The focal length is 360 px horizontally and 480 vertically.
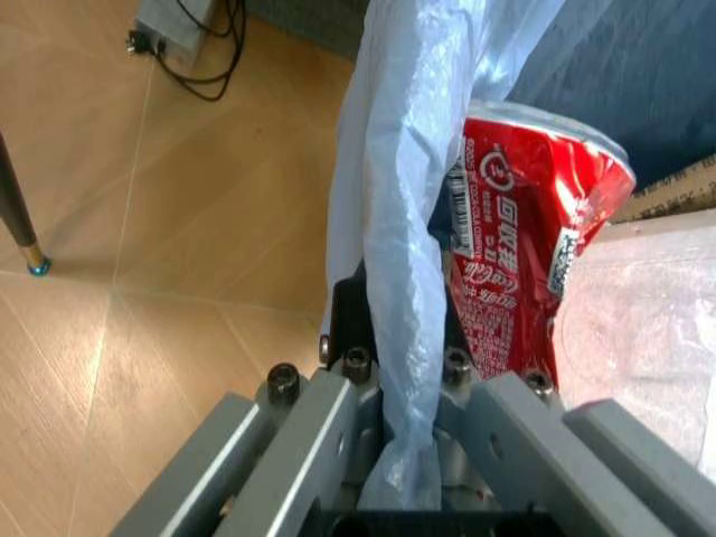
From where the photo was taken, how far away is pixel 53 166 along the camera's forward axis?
73.5cm

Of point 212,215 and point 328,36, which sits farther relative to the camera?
point 328,36

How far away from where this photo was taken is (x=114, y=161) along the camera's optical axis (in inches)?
30.68

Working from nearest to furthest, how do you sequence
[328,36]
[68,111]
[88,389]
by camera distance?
[88,389] → [68,111] → [328,36]

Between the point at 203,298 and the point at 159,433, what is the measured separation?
0.218 m

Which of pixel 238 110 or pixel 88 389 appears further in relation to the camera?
pixel 238 110

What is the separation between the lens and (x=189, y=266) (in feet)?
2.605

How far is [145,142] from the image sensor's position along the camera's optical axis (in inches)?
31.97

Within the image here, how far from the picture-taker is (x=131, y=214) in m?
0.770

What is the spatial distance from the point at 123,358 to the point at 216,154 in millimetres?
392

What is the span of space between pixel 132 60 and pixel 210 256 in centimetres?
39.2

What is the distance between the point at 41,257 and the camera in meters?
0.670

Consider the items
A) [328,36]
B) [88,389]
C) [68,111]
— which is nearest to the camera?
[88,389]

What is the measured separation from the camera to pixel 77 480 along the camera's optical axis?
650mm

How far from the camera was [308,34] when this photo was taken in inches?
39.92

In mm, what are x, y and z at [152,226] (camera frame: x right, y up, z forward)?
(-440, 69, 782)

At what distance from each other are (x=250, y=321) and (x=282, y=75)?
509mm

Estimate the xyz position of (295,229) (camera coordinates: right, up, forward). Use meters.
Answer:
(-0.150, 0.073, 0.906)

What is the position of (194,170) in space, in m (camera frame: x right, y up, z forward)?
(-0.376, 0.171, 0.839)

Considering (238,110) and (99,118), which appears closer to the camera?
(99,118)

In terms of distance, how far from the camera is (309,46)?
1034 mm

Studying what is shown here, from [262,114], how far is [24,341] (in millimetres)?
607

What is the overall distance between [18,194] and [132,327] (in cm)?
27.2
